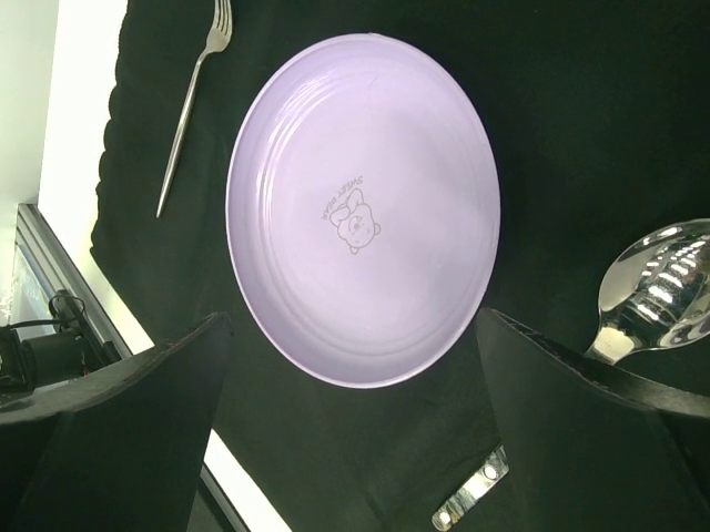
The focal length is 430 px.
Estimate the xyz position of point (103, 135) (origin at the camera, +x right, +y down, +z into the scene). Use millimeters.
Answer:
(-280, -152, 476)

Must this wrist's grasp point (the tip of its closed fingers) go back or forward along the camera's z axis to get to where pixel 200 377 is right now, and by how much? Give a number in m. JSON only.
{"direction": "back", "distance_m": 0.028}

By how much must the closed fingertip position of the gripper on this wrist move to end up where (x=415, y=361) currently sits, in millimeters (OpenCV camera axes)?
(33, 30, 82)

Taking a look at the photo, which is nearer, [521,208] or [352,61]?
[521,208]

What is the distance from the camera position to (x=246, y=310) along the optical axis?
13.63 inches

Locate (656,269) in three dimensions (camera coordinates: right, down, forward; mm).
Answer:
(117, -1, 167)

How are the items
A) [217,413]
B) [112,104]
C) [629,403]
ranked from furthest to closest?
[112,104] > [217,413] > [629,403]

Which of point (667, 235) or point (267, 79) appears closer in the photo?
point (667, 235)

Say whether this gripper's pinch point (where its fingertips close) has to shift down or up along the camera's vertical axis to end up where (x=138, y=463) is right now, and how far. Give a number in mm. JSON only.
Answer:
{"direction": "down", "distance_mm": 22}

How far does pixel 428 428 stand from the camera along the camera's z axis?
0.25m

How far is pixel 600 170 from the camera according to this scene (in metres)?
0.19

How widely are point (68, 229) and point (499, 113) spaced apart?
1.909ft

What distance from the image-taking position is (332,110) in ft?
0.87

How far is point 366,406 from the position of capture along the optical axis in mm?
278

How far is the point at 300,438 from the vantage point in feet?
1.05

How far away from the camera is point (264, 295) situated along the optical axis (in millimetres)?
308

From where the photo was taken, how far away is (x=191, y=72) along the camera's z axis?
36.1 centimetres

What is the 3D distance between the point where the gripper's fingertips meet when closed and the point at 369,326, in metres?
0.12

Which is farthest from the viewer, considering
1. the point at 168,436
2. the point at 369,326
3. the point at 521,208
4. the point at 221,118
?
the point at 221,118

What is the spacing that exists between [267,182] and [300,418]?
6.82 inches

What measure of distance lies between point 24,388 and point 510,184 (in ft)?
1.88

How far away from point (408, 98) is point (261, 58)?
13.7cm

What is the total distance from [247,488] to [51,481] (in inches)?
13.94

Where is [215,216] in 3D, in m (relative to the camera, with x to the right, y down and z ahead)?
(-0.117, -0.046, 0.359)

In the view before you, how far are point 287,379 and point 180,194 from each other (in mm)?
197

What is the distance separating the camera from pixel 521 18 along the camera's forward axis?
7.85 inches

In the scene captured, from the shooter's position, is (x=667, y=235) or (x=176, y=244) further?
(x=176, y=244)
